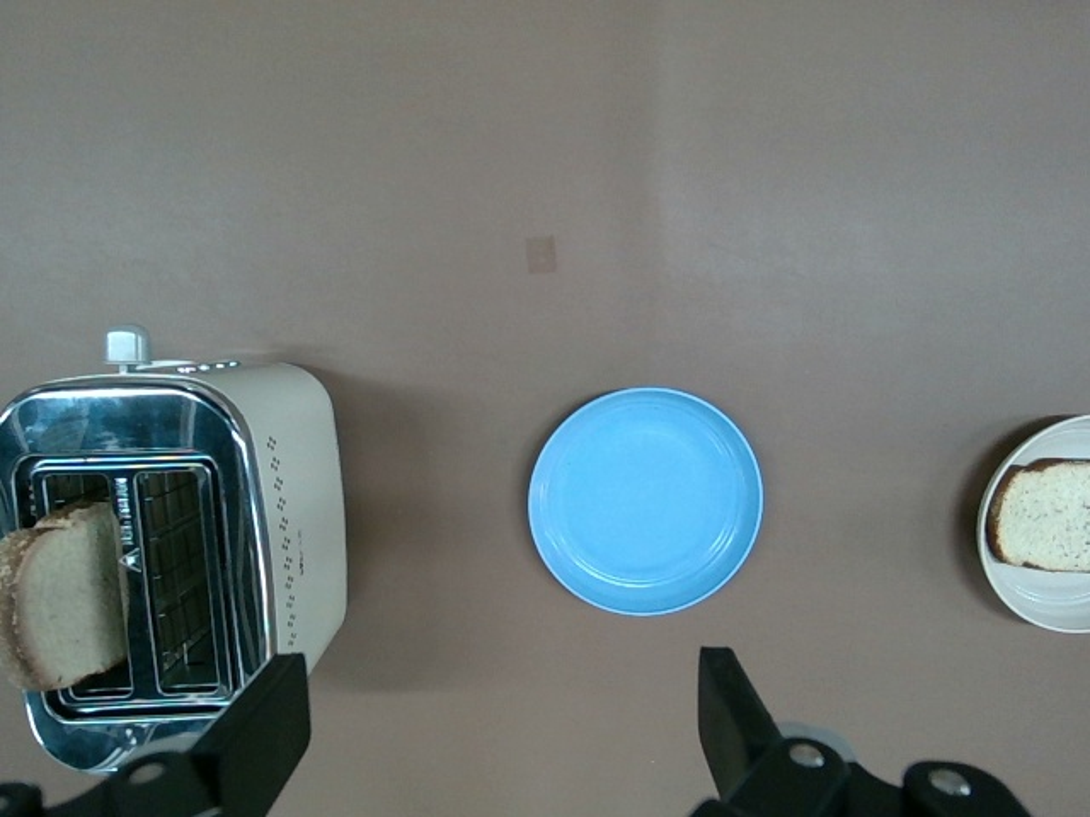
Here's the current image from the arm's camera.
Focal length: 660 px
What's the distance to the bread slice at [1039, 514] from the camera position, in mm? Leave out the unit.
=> 568
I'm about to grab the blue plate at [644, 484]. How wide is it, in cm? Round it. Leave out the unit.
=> 20
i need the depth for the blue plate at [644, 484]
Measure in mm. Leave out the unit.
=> 570
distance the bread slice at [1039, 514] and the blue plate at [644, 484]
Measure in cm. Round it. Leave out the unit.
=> 34
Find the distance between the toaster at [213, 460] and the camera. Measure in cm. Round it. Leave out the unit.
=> 38
